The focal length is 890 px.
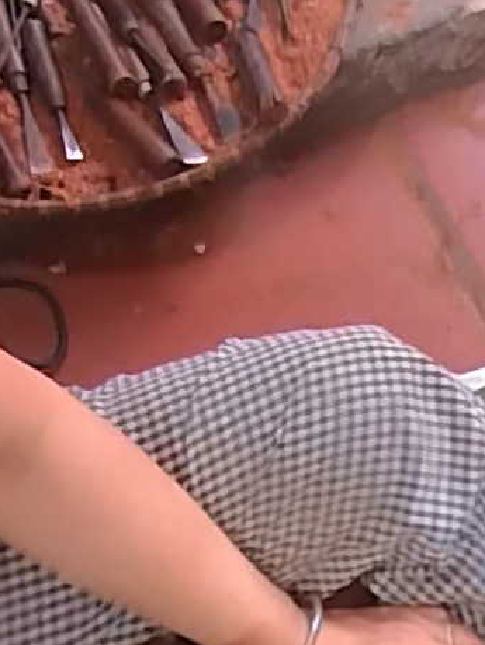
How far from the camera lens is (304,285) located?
0.814m

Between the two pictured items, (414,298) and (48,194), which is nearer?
(48,194)

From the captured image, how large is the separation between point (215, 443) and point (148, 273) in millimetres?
326

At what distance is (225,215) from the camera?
32.39 inches

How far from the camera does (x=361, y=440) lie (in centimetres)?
51.3

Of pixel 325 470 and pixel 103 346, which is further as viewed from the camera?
pixel 103 346

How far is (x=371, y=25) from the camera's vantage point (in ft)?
2.574

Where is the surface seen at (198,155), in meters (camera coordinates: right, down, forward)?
(-0.036, -0.139, 0.727)

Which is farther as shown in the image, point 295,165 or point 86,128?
point 295,165

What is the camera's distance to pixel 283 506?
52.2cm

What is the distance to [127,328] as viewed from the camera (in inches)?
32.40

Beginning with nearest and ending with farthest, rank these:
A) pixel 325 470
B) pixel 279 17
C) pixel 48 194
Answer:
pixel 325 470, pixel 48 194, pixel 279 17

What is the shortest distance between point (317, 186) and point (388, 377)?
0.355 m

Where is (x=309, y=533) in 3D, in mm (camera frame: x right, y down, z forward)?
(39, 122, 530)

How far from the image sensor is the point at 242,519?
523mm

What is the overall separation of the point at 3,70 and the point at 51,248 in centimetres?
17.2

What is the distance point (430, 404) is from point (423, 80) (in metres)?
0.439

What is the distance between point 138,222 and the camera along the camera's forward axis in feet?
2.673

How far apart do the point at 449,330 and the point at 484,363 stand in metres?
0.041

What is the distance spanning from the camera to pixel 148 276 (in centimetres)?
81.2

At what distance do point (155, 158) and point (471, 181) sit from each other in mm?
324

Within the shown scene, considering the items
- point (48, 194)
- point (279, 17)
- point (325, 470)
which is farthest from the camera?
point (279, 17)

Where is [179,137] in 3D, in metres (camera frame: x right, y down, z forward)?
(-0.053, -0.156, 0.735)
